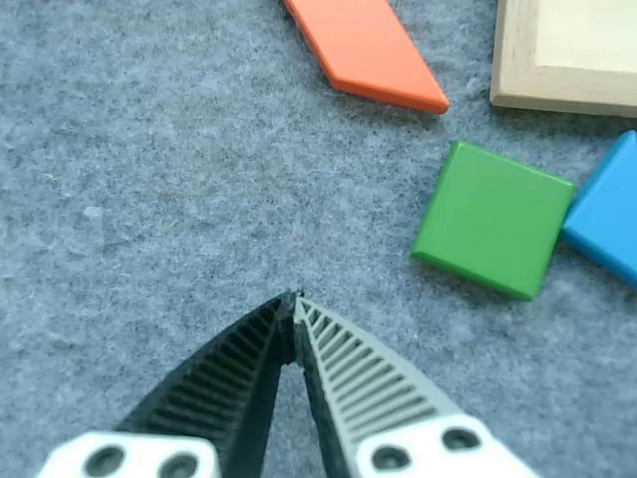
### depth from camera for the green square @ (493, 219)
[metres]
0.124 m

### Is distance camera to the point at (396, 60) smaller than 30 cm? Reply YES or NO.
YES

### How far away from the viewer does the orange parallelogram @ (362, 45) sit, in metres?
0.131 m

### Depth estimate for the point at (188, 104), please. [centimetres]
14.4 cm

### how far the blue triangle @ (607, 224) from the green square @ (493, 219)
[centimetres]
3.0 cm

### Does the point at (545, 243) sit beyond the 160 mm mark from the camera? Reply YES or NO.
NO

